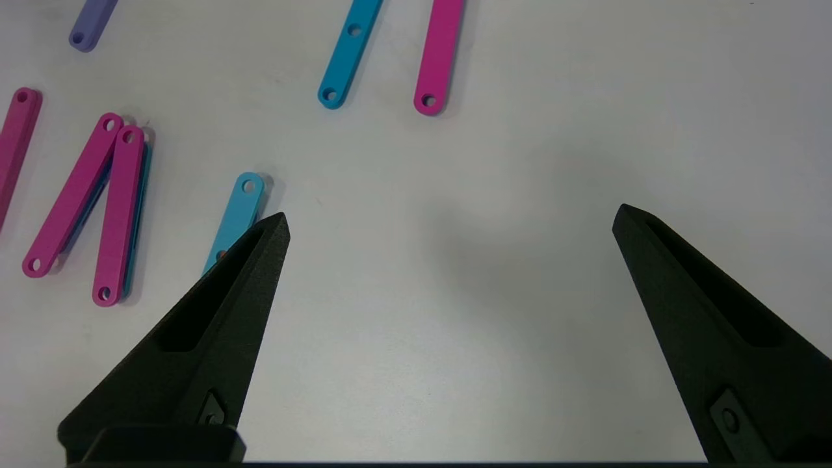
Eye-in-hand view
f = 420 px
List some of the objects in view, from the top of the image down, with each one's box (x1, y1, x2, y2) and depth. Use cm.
1. pink plastic strip: [413, 0, 465, 116]; 27.7 cm
2. blue plastic strip: [318, 0, 382, 109]; 29.4 cm
3. pink plastic strip: [0, 88, 42, 228]; 32.2 cm
4. pink plastic strip: [22, 113, 124, 278]; 30.1 cm
5. pink plastic strip: [92, 125, 144, 307]; 29.0 cm
6. blue plastic strip: [203, 172, 265, 274]; 28.2 cm

